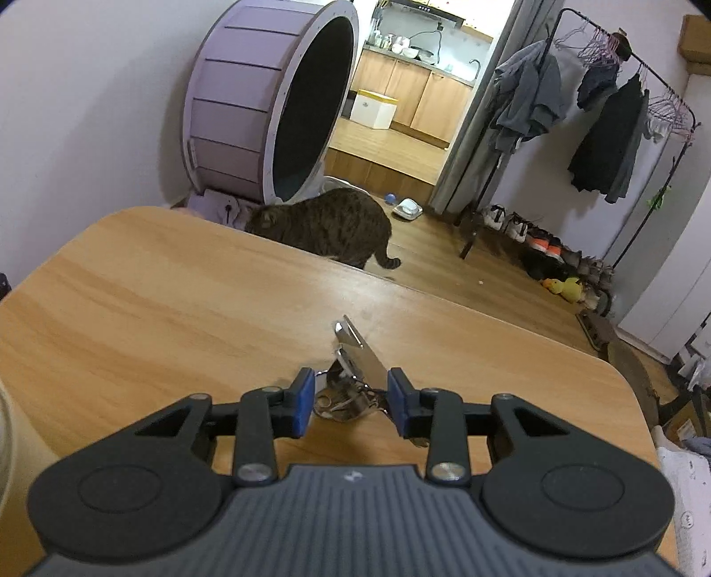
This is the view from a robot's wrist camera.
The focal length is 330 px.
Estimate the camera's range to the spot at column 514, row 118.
About 117.8 cm.

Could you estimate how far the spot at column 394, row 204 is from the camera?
About 181.6 cm.

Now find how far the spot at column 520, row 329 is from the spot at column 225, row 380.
About 25.5 cm.

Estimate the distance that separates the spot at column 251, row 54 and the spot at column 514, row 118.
About 112.7 cm.

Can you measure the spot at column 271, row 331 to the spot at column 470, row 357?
About 14.4 cm.

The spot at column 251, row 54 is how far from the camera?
About 63.1 cm.

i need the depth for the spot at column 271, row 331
About 19.9 cm.

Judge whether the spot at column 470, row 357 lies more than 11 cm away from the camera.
Yes.

